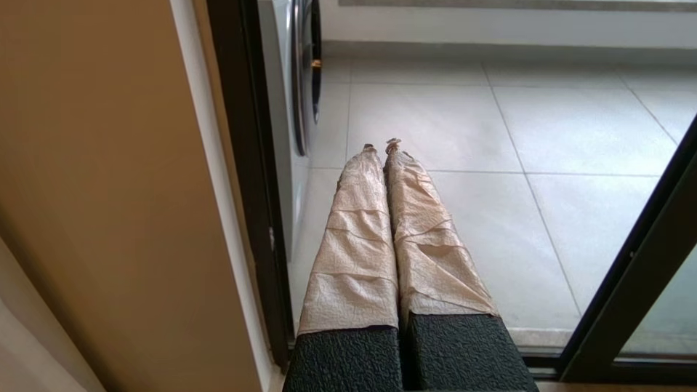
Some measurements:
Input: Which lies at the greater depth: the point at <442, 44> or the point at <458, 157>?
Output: The point at <442, 44>
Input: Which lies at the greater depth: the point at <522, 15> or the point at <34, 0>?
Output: The point at <522, 15>
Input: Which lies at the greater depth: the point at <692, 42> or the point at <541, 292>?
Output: The point at <692, 42>
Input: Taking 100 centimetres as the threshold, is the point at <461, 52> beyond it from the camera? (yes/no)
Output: Yes
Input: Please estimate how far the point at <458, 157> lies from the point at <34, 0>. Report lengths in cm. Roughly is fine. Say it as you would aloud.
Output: One hundred forty-eight centimetres
